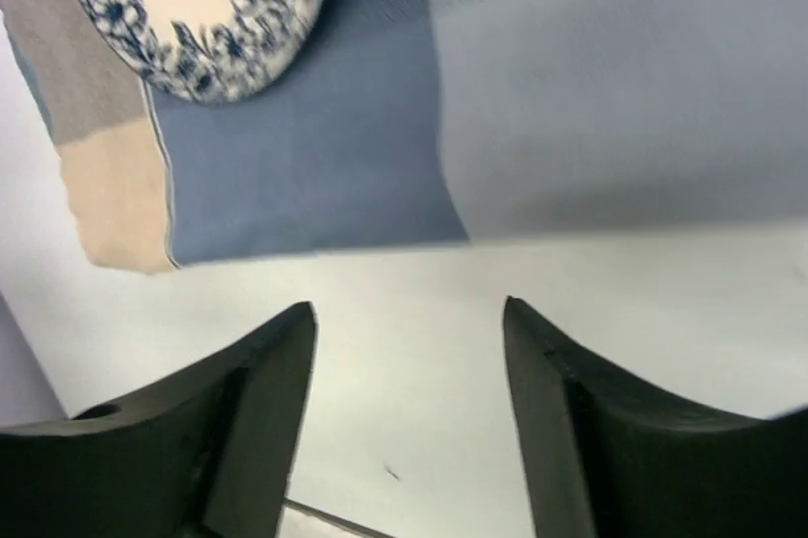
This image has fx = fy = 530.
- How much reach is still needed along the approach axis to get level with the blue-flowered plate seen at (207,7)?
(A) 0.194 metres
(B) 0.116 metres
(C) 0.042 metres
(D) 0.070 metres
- (A)
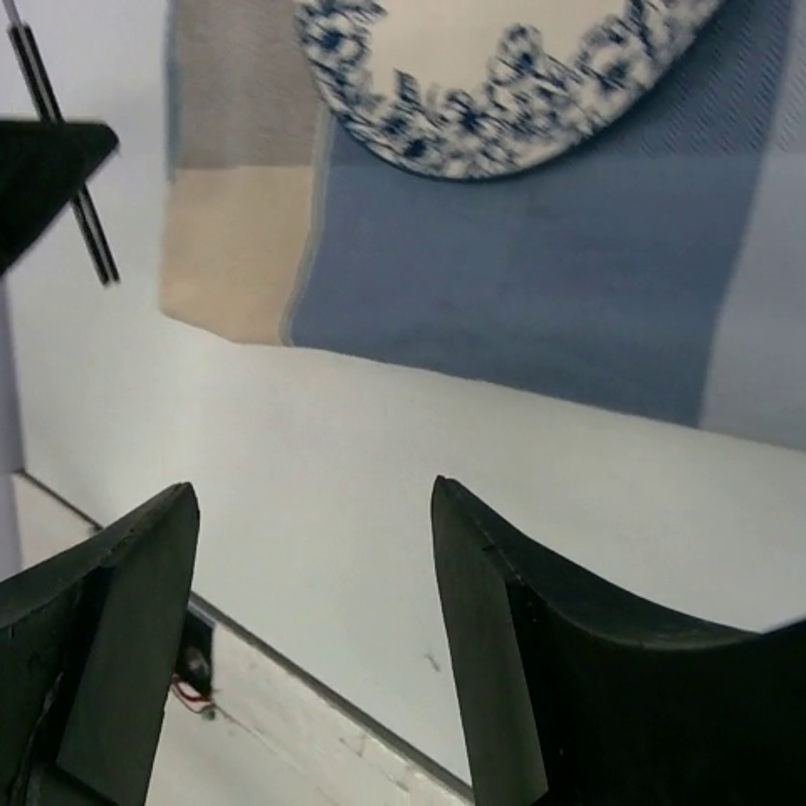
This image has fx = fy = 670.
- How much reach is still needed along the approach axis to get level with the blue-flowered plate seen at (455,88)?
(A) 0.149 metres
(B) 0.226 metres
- (B)
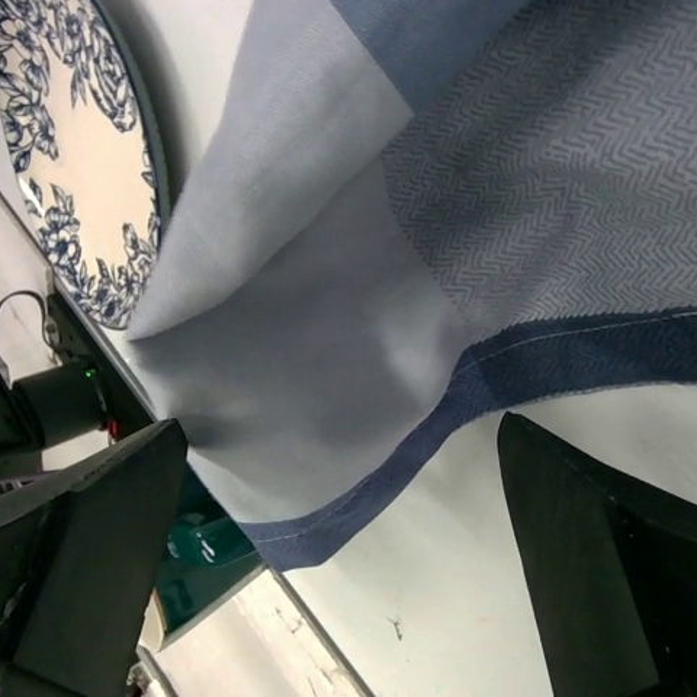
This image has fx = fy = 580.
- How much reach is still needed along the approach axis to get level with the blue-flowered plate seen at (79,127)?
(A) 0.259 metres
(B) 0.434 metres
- (A)
